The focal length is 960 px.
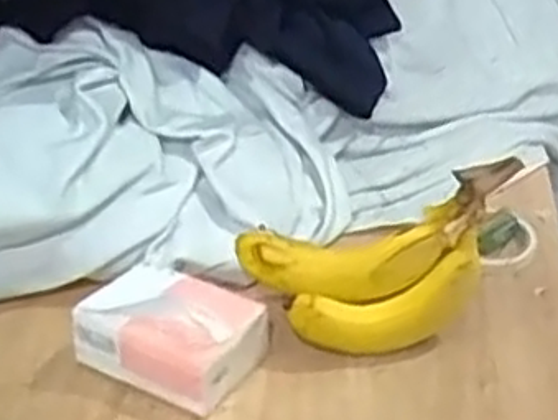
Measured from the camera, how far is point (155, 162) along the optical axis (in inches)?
33.19

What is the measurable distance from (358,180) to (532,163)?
21.2cm

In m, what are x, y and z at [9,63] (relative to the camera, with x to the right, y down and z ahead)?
(-0.227, -0.124, 0.852)

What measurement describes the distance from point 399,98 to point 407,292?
384mm

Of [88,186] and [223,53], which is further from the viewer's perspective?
[223,53]

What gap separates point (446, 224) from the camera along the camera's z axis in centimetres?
74.0

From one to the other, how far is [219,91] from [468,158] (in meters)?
0.288

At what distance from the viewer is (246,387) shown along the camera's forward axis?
0.742 meters

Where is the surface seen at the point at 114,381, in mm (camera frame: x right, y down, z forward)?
(-125, 131, 748)

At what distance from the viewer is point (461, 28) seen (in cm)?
115.2

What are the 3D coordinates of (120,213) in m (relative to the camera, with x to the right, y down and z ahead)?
(-0.130, 0.003, 0.822)

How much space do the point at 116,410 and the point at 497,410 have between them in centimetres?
29.0

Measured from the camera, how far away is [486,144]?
3.470ft

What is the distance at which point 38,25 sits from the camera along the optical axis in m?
0.829

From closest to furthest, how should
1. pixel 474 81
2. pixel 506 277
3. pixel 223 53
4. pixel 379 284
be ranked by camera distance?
pixel 379 284 < pixel 506 277 < pixel 223 53 < pixel 474 81

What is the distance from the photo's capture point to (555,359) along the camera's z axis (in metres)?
0.779

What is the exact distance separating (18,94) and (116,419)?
0.306 meters

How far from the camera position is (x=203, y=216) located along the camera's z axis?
33.24 inches

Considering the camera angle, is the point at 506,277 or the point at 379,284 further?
the point at 506,277

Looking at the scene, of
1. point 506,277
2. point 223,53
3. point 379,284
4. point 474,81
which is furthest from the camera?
point 474,81

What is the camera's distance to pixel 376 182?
38.02 inches

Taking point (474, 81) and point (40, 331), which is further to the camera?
point (474, 81)

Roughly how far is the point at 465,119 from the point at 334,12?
19.6 centimetres
